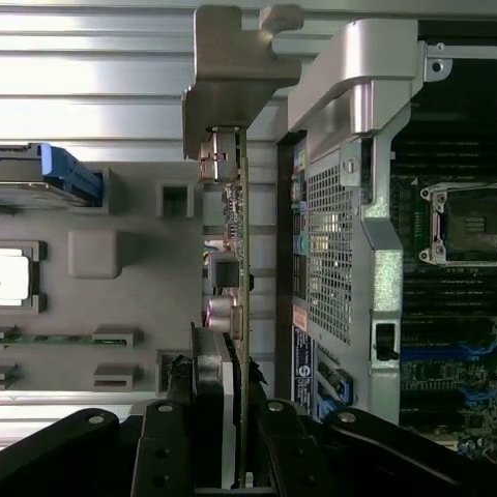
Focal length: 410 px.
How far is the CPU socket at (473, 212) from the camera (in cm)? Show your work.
Physical span: about 7.3 cm
Edge pixels: (473, 265), (474, 184)
Span in the image = sqrt((474 - 473)^2 + (265 - 184)^2) = 81 px
Distance from the camera = focal length * physical span / span in the image = 410 * 7.3 / 81 = 37.0 cm
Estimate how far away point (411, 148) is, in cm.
35.7
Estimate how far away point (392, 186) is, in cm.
36.0
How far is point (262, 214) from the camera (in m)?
0.377
